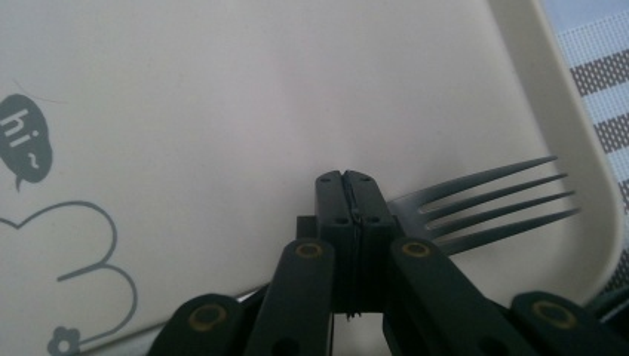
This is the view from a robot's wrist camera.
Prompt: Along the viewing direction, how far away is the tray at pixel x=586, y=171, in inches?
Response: 4.2 inches

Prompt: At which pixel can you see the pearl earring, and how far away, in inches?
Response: I can't see the pearl earring here.

